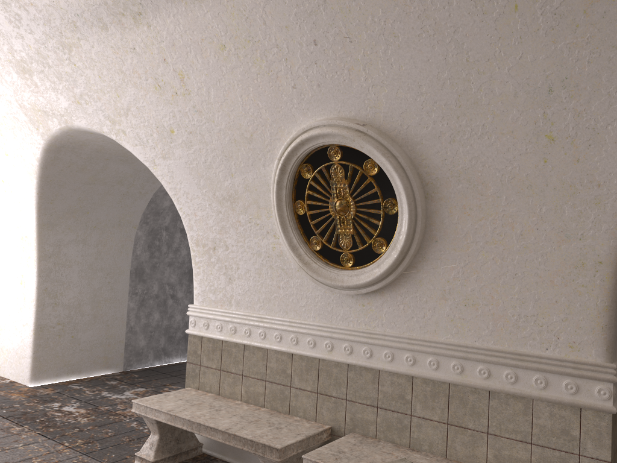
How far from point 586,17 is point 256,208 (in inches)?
101

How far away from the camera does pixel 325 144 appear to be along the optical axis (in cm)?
362

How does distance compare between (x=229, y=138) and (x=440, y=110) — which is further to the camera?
(x=229, y=138)

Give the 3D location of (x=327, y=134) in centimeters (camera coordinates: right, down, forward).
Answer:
(13, -64, 352)

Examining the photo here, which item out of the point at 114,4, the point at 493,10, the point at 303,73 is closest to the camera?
the point at 493,10

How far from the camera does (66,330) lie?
670 centimetres

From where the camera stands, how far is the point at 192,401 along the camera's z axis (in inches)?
169

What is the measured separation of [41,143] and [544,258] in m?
5.02

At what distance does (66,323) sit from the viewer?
6697 millimetres

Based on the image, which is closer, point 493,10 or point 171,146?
point 493,10

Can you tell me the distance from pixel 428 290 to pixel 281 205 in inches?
49.3

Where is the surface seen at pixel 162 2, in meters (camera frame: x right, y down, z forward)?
(-1.00, -1.57, 3.67)

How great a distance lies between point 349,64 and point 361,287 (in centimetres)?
148

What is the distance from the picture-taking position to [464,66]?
295 centimetres

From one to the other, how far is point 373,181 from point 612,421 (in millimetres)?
1931

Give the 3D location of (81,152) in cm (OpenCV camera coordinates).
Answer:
(-252, -88, 595)

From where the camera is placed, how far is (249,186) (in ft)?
13.9

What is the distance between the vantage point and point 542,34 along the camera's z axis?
105 inches

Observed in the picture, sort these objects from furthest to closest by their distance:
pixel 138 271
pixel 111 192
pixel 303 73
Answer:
pixel 138 271 → pixel 111 192 → pixel 303 73

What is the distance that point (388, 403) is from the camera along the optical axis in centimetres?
361

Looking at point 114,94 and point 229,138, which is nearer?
point 229,138

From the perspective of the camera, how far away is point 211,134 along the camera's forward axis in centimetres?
424
